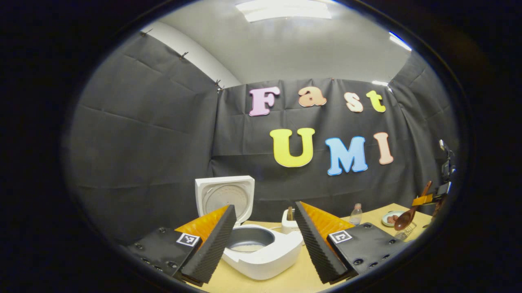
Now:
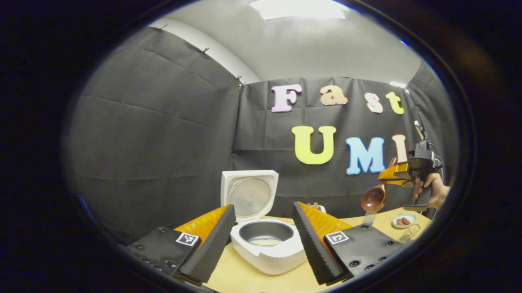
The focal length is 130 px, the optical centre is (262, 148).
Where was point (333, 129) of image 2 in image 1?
[312, 131]
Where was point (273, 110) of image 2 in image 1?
[251, 113]
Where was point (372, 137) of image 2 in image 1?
[352, 136]
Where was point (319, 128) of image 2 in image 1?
[298, 130]
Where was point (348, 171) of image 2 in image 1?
[329, 171]
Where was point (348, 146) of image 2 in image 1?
[327, 147]
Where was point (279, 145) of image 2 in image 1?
[257, 149]
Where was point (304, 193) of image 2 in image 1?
[286, 196]
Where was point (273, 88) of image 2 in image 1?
[251, 91]
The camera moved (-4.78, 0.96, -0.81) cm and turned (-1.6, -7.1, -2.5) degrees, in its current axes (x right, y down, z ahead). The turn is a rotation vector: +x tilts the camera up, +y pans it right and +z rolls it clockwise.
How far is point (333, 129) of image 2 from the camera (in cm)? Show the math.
Match in image 1: (312, 131)
Lens distortion: too large to triangulate
Depth ≈ 91.3 cm
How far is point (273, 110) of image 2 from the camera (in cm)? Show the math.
Match in image 1: (251, 113)
Lens distortion: too large to triangulate
Depth ≈ 116.6 cm
